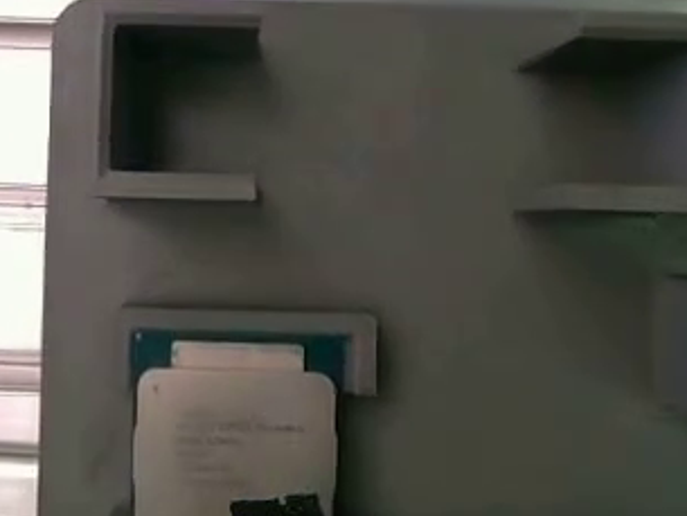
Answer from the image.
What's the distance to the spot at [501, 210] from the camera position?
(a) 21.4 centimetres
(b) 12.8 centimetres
(a)
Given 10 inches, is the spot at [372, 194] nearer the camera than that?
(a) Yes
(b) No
(a)
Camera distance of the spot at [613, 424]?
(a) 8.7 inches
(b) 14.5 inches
(a)
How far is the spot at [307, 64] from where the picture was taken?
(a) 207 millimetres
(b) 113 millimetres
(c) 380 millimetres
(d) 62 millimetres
(a)
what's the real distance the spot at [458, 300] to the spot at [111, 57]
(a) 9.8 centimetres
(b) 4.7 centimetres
(a)
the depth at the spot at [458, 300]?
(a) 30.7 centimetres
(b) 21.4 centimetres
(b)
